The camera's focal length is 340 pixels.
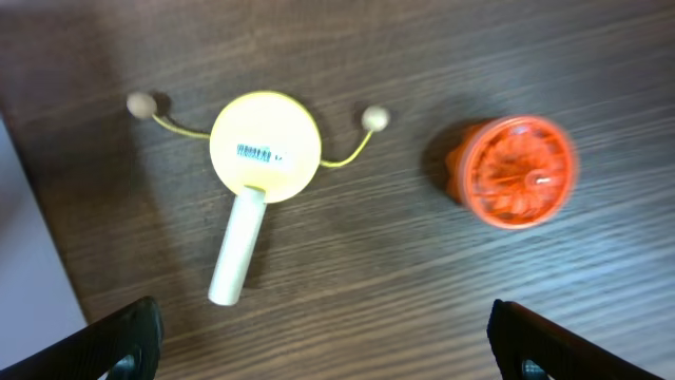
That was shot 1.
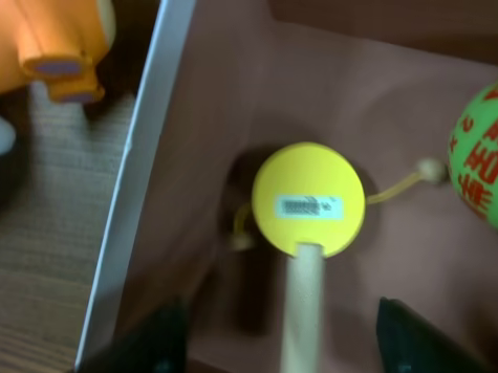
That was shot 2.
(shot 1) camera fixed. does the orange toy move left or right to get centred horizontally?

left

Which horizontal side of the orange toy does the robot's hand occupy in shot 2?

right

